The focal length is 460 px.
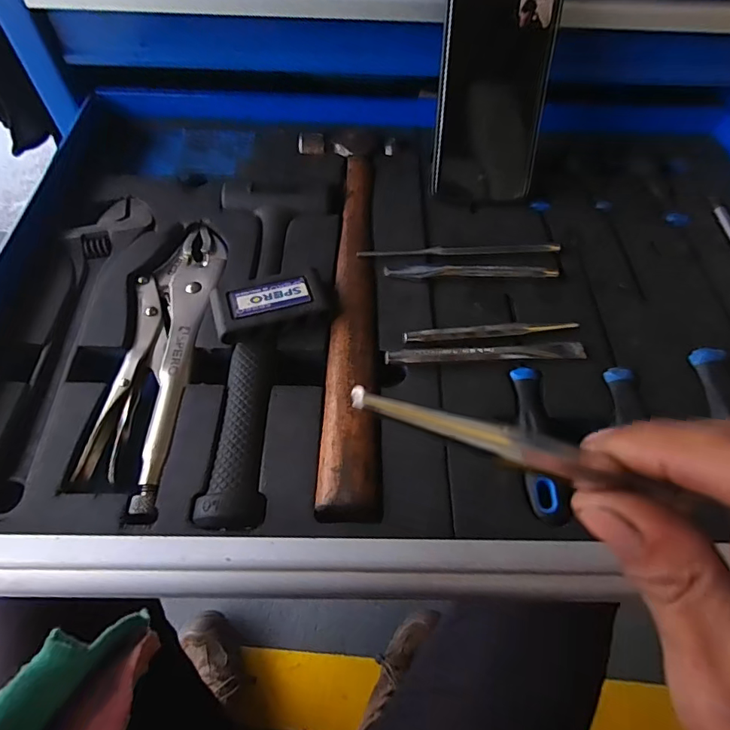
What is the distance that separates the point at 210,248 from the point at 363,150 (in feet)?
0.541

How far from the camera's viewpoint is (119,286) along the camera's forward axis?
32.5 centimetres

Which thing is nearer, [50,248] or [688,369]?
[688,369]

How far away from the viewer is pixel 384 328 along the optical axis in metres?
0.308

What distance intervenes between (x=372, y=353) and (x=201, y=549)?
15.1 centimetres

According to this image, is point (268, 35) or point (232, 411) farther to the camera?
point (268, 35)

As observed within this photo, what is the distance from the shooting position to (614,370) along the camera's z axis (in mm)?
295

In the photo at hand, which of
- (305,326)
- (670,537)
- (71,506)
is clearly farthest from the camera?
(305,326)

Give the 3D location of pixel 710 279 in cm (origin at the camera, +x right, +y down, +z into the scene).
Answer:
(25.5, -6.3, 34.3)

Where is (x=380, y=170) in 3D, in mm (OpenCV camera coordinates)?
(13, -168, 401)

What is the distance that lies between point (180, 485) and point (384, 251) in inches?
8.35

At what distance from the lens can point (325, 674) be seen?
2.467 feet

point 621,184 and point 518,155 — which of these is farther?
point 621,184

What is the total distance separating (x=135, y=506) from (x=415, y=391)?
16.9cm

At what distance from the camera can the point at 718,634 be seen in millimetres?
120

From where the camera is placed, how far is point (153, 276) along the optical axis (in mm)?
338

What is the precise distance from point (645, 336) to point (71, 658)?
341 mm

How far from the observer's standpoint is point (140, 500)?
24.9 cm

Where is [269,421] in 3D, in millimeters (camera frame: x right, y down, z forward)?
(-57, 34, 273)

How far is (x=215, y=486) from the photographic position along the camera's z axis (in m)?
0.251

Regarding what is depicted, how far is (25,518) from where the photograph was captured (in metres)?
0.239

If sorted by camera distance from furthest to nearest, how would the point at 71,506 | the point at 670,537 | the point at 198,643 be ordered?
the point at 198,643, the point at 71,506, the point at 670,537

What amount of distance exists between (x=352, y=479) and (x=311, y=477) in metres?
0.025
